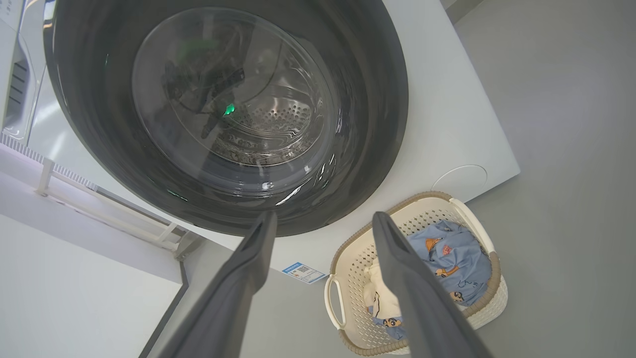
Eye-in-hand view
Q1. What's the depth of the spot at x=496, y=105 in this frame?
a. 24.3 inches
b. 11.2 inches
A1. a.

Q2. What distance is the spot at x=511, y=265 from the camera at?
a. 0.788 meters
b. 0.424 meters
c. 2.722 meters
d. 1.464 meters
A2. b.

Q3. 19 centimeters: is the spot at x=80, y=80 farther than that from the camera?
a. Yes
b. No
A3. a.

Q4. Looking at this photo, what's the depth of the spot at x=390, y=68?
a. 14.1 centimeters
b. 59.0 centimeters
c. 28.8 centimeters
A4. c.

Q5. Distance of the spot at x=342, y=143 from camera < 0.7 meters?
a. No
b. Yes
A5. b.

